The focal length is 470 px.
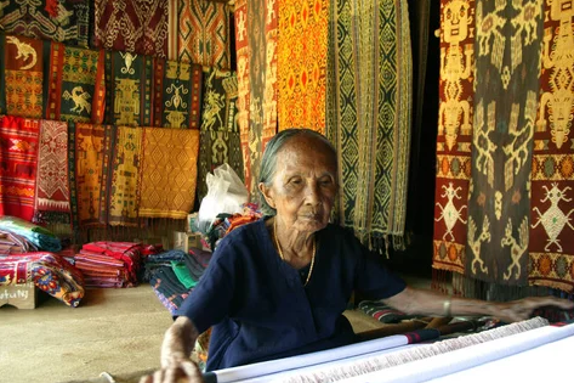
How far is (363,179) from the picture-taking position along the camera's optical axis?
314cm

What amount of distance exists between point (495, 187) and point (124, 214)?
4.04 m

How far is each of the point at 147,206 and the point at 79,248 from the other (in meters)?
0.83

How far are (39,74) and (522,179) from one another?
15.3 feet

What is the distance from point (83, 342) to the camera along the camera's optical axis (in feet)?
8.77

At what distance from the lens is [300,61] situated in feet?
12.5

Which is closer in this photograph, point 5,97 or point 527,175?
point 527,175

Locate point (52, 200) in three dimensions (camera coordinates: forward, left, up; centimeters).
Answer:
(489, 240, -9)

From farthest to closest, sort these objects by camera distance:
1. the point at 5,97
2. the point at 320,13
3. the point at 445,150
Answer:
the point at 5,97, the point at 320,13, the point at 445,150

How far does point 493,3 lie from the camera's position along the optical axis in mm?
2403

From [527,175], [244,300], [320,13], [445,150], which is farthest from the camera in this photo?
[320,13]

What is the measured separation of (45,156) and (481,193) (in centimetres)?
429

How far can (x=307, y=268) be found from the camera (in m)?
1.48

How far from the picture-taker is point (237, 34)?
16.7 ft

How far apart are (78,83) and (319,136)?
170 inches

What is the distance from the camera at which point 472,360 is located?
96cm

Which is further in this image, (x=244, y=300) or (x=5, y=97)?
(x=5, y=97)

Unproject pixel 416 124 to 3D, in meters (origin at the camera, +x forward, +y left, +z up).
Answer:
(2.93, -0.81, 0.41)

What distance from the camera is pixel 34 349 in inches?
99.8

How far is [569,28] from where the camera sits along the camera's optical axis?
2.09 meters

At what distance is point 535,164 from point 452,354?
155cm

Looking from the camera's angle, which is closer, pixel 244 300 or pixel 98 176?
pixel 244 300

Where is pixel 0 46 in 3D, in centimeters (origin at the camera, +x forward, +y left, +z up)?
(475, 280, 141)
